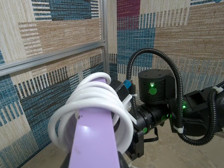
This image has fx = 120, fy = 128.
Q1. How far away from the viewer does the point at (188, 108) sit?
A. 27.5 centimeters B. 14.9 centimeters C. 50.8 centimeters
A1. A.

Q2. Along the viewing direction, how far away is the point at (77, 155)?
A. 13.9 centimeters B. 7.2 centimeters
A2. B.

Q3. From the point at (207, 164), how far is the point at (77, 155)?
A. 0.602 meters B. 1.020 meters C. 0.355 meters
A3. A.

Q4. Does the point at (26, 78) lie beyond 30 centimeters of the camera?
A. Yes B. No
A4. A.

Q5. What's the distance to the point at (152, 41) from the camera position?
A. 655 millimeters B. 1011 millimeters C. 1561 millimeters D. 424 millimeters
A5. A.

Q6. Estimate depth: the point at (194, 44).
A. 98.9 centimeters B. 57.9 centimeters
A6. B.

